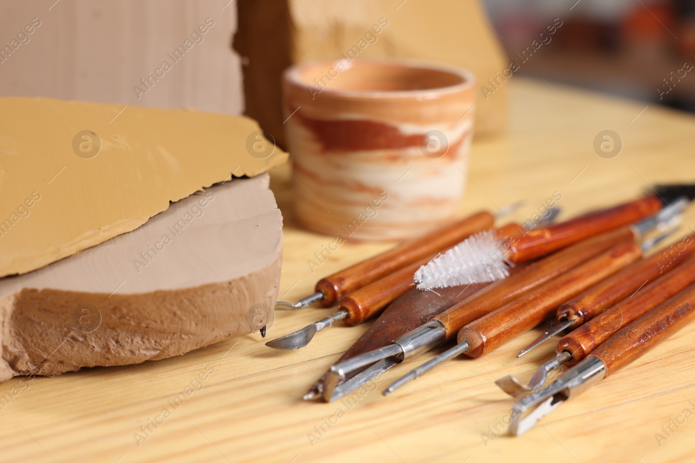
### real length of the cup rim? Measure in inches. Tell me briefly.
Roughly 3.5 inches at its longest.

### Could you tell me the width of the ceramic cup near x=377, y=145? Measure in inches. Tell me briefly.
About 3.2 inches, judging by the image.

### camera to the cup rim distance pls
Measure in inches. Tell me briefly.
Around 16.3 inches.

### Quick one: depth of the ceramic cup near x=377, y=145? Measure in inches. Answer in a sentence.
The ceramic cup near x=377, y=145 sits about 16.6 inches away.

